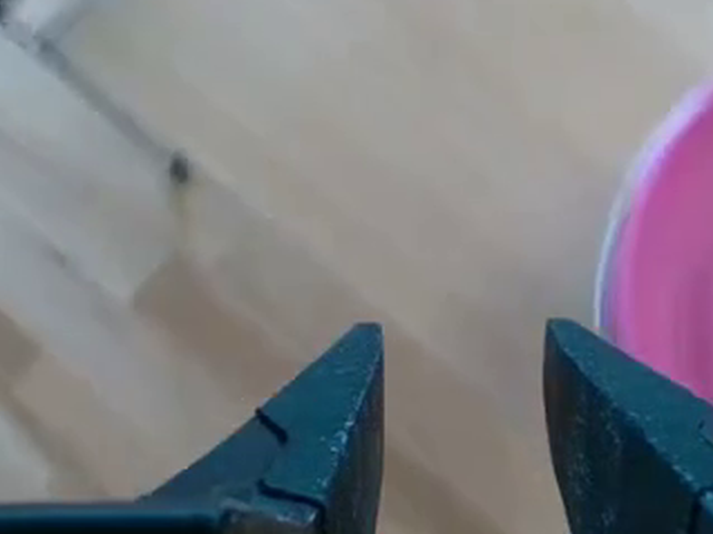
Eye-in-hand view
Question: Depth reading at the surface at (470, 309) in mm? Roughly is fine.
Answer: 250 mm

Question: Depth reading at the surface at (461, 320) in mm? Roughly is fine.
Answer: 250 mm

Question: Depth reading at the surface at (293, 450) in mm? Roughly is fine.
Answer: 68 mm

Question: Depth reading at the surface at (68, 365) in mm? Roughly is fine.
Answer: 402 mm

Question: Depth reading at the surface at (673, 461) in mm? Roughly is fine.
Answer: 64 mm

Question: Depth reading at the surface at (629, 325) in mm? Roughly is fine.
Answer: 197 mm

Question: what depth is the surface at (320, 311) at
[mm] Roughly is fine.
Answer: 401 mm

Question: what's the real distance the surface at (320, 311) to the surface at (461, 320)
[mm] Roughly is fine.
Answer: 161 mm

